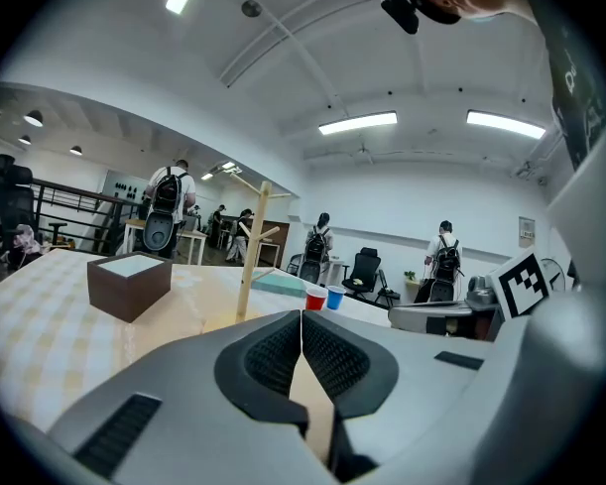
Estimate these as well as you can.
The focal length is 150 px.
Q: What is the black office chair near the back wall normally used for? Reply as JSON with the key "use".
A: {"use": "sitting on"}
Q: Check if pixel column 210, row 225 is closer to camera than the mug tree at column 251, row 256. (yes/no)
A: no
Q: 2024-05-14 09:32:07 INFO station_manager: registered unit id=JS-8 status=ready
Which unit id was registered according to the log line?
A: JS-8
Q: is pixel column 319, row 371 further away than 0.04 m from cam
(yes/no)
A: yes
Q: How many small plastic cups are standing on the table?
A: Two
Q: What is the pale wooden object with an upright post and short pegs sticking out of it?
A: A mug tree
